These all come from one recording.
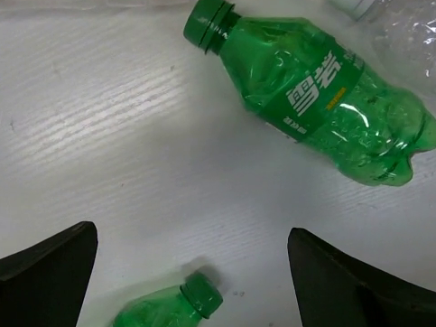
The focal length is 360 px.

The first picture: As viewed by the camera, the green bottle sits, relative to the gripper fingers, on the right.
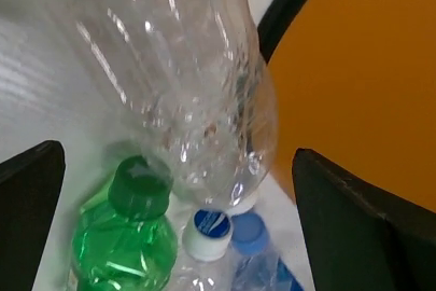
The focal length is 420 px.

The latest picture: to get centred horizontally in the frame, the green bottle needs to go right.
